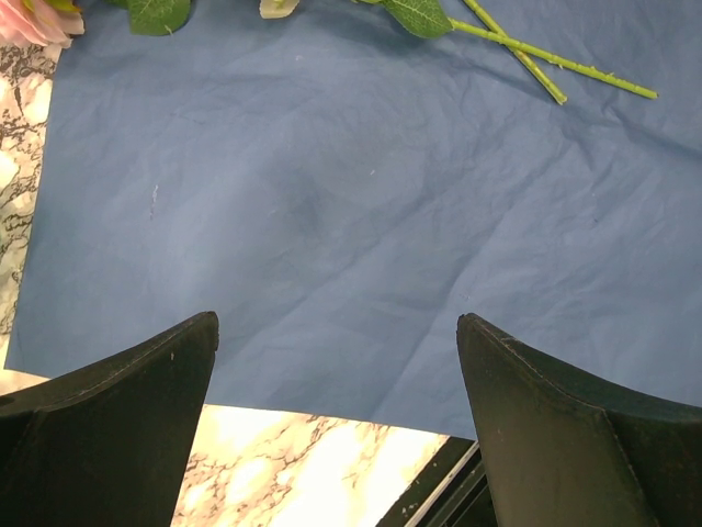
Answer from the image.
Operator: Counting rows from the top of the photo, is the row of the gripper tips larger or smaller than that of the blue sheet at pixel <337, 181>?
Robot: larger
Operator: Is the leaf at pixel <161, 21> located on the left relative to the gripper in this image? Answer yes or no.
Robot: yes
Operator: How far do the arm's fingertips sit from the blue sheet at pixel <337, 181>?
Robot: 16.1 centimetres
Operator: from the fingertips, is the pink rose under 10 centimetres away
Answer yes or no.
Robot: no
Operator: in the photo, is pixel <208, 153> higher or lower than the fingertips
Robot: higher
